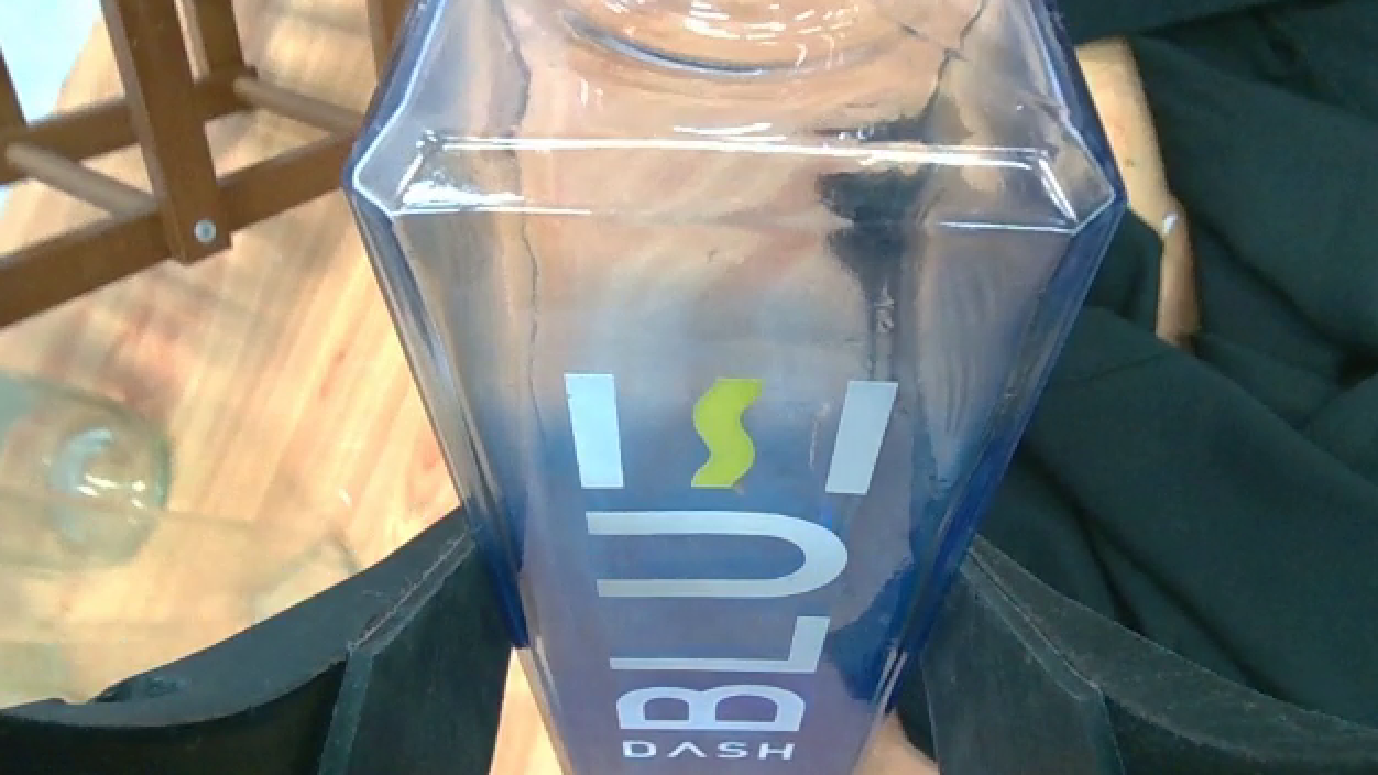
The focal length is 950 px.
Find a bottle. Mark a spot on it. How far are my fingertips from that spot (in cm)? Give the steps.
Where the fingertips would meet: pixel (721, 525), depth: about 14.9 cm
Bottle: pixel (738, 188), depth: about 6.7 cm
Ahead = object depth - fingertip depth = 6.7 - 14.9 = -8.2 cm
Right of the fingertips: about 0.2 cm
Down from the fingertips: about -3.4 cm
Straight-line distance = sqrt(ahead^2 + right^2 + down^2) = sqrt((-8.2)^2 + 0.2^2 + (-3.4)^2) = 8.9 cm
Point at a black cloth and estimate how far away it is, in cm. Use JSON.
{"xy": [1328, 496], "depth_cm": 22.6}
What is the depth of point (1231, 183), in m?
0.285
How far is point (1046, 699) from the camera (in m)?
0.087
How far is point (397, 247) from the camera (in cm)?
7.0
